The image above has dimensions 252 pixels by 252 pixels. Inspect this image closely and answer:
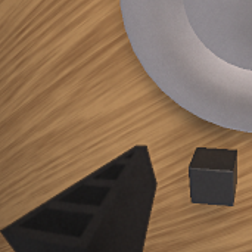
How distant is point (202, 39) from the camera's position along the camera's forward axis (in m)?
0.299

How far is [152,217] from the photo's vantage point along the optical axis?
1.377ft

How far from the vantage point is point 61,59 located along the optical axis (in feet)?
1.227

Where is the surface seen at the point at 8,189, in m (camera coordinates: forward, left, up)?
(0.511, 0.185, -0.096)

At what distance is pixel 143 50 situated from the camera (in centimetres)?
31.1

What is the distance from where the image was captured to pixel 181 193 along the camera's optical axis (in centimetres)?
38.6

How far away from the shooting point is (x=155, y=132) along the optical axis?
364 millimetres

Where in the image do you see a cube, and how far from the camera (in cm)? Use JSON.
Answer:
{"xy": [212, 176], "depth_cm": 31.1}

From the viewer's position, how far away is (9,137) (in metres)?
0.460

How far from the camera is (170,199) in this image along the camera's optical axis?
0.397 m
